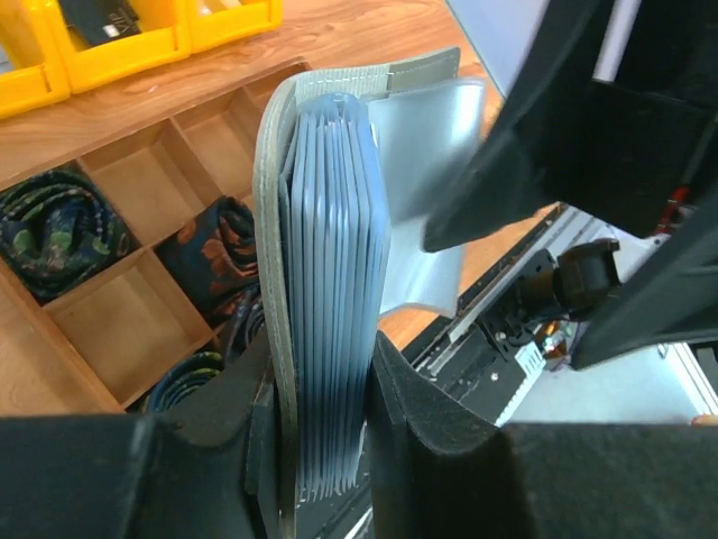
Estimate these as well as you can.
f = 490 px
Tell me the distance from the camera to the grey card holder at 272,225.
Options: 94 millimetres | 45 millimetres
94 millimetres
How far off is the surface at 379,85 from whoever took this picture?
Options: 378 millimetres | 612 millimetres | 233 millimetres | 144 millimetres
144 millimetres
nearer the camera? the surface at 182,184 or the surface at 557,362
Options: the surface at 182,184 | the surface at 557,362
the surface at 182,184
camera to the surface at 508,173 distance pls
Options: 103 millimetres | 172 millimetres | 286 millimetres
172 millimetres
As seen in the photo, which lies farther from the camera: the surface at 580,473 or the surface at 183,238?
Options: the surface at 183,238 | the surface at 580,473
the surface at 183,238
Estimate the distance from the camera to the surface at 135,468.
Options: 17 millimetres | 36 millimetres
36 millimetres
